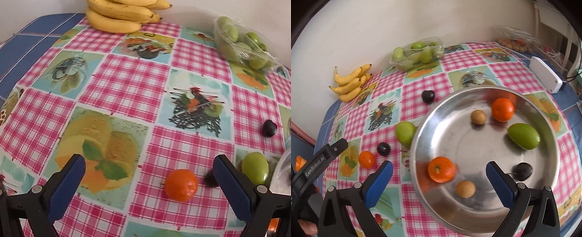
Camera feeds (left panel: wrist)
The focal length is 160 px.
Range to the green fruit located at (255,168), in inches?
Around 6.1 inches
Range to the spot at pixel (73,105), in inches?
Around 8.9 inches
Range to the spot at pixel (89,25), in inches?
Around 14.4 inches
